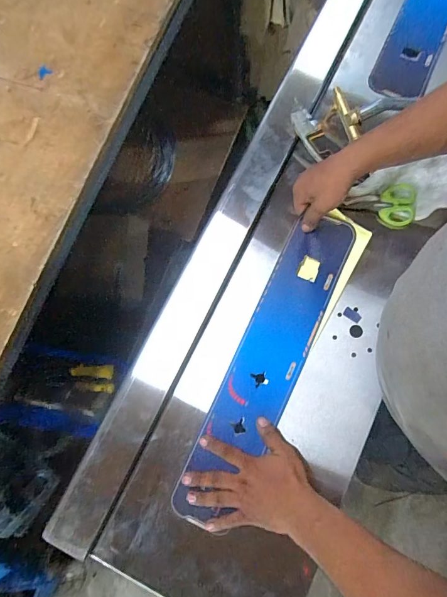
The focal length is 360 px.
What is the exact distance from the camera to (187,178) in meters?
1.284

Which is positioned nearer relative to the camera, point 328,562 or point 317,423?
point 328,562

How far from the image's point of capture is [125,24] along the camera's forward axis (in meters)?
0.665

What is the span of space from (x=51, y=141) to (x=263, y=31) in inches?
31.80

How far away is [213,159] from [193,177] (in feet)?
0.378

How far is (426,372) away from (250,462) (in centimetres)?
28.5

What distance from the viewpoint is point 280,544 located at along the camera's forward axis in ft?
1.550

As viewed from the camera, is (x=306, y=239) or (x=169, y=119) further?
(x=169, y=119)

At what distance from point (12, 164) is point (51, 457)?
30.51 inches

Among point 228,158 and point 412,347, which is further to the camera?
point 228,158

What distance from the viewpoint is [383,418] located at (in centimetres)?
52.4

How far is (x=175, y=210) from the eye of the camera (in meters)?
1.235

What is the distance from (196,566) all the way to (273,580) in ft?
0.340

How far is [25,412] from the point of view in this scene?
925 mm

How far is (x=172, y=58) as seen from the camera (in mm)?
1057

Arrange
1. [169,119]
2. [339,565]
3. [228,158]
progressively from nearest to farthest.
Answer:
[339,565] → [169,119] → [228,158]

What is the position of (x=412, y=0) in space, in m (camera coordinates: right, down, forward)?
(0.361, -0.558, 0.673)

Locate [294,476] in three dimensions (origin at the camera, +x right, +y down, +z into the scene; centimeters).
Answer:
(9.5, 22.9, 45.3)

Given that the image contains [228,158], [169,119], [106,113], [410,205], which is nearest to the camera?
[410,205]

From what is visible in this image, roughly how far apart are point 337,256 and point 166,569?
507 millimetres

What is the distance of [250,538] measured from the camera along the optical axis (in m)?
0.482

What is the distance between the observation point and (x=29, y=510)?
958 millimetres

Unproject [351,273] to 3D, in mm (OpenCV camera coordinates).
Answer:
(205, -37, 557)
